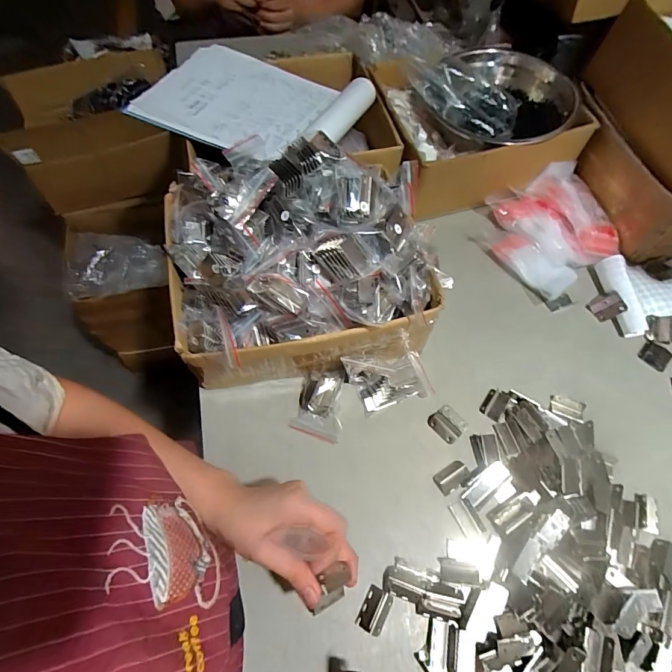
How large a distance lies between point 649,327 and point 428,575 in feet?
1.55

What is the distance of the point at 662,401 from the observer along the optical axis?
54.2 centimetres

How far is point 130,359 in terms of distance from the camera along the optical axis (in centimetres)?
132.6

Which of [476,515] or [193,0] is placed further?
[193,0]

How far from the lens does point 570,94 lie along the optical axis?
63.7cm

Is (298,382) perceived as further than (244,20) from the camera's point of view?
No

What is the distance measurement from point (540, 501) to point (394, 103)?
0.63 metres

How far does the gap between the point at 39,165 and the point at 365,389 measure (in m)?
1.22

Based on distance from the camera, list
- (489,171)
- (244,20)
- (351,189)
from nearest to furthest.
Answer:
1. (351,189)
2. (489,171)
3. (244,20)

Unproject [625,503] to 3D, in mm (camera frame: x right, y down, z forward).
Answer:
(344, 199, 477)

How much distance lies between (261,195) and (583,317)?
50.0cm

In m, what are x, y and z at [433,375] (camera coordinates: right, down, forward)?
(0.134, 0.054, 0.554)

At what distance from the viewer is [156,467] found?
1.098ft

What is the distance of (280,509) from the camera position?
14.02 inches

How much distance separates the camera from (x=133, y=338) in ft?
3.95

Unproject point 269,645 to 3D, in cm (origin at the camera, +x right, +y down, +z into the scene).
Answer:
(-6.7, 31.3, 40.6)

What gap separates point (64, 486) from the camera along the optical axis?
25.5cm

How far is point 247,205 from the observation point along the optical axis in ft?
1.42

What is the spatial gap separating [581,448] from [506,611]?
0.21 m

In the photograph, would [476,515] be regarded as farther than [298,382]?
No

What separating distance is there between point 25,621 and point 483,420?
0.48m

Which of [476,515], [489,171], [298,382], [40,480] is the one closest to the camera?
[40,480]

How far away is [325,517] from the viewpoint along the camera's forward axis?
0.36 meters
